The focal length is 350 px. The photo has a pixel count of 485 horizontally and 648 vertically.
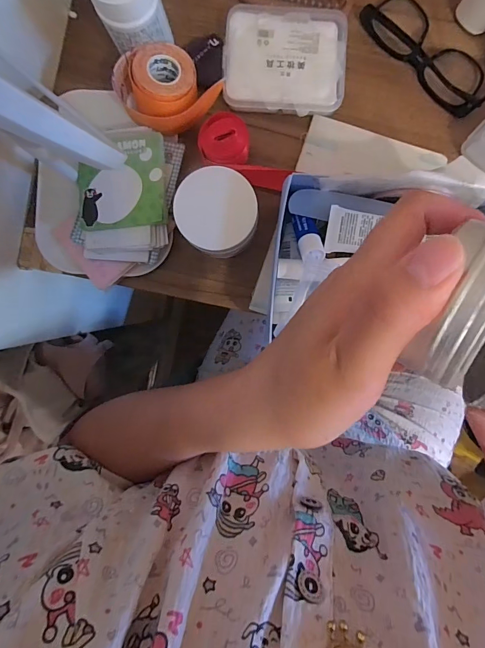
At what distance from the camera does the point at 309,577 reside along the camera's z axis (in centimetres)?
20.4

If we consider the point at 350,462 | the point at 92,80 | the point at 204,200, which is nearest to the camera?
the point at 204,200

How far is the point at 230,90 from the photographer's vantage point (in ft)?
1.051

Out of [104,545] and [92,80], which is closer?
[104,545]

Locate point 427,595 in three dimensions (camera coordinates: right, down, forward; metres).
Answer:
(0.102, 0.148, 0.204)

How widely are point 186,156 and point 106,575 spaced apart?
1.056 ft

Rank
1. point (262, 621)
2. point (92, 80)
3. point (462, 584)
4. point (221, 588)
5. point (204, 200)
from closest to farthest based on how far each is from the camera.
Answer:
point (262, 621) < point (221, 588) < point (462, 584) < point (204, 200) < point (92, 80)

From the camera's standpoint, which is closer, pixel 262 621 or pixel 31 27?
pixel 262 621

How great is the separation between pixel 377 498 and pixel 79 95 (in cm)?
45.7

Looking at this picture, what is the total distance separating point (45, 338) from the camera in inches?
18.56

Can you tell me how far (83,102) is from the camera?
1.157 ft

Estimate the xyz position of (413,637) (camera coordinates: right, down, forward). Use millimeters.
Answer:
(86, 156, 187)

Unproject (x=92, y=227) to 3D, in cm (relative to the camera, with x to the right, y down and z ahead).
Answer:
(-13.8, -9.1, 32.8)

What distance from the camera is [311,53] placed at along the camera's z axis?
30.9 cm

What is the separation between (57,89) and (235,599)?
444 mm

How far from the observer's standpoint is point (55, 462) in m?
0.286

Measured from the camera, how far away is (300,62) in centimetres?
31.0

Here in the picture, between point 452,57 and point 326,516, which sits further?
point 452,57

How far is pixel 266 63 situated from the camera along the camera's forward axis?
12.30 inches

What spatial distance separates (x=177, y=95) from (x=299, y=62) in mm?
121

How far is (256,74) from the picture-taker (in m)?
0.316

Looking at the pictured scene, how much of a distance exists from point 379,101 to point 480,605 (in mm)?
406

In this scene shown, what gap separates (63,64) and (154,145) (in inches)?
5.84
